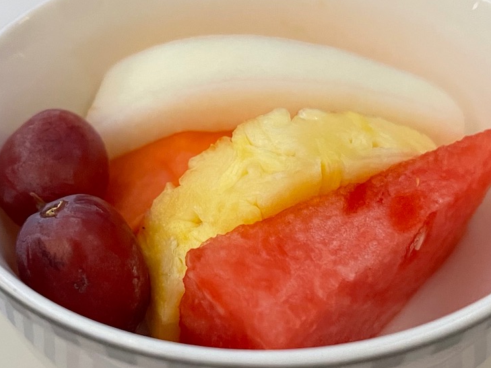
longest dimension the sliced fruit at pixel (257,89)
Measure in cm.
7.5 cm

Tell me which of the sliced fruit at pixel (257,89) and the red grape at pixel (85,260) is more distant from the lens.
The sliced fruit

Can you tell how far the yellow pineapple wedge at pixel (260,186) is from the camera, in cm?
18.5 cm

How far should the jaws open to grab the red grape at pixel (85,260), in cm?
1.9 cm

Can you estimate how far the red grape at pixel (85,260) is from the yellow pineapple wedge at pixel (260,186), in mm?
36 mm

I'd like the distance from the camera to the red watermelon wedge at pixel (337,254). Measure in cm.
17.4 cm

